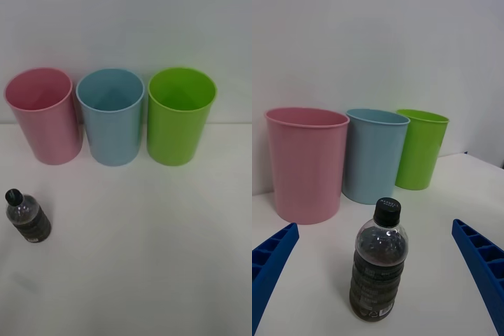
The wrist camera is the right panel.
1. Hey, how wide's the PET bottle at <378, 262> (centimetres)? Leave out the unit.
6.6
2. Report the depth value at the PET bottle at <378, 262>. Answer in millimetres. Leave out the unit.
241
